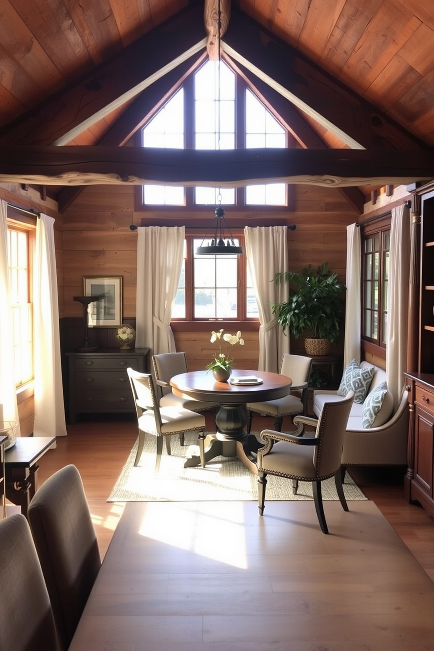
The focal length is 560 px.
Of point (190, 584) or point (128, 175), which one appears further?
point (128, 175)

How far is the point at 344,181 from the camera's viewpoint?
14.2 ft

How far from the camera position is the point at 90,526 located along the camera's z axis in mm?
1975

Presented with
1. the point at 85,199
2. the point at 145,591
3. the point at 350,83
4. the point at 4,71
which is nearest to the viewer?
the point at 145,591

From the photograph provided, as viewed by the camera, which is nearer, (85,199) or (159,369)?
(159,369)

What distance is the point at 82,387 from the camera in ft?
21.1

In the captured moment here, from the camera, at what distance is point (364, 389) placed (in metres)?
5.50

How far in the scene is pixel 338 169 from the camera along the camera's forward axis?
428 centimetres

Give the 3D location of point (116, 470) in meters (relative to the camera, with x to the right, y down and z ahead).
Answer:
(-0.87, 1.25, 4.83)

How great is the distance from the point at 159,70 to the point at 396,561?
4.34 m

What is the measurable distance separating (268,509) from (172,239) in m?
4.99

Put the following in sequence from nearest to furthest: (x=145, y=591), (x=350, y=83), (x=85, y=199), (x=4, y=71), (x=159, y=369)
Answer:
(x=145, y=591), (x=4, y=71), (x=350, y=83), (x=159, y=369), (x=85, y=199)

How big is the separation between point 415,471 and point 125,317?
400cm

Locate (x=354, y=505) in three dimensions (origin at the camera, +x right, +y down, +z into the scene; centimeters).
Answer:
(58, 76, 236)

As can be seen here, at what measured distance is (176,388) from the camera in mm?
4762

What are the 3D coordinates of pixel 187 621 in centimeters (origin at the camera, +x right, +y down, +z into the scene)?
(-7, 74, 140)

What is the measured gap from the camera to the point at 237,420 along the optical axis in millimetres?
4965

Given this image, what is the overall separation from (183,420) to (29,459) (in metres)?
1.89

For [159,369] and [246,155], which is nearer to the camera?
[246,155]

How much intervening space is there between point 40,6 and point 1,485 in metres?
2.94

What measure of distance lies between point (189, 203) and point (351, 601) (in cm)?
583

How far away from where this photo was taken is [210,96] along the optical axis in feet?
22.1

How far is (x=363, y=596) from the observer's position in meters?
1.52
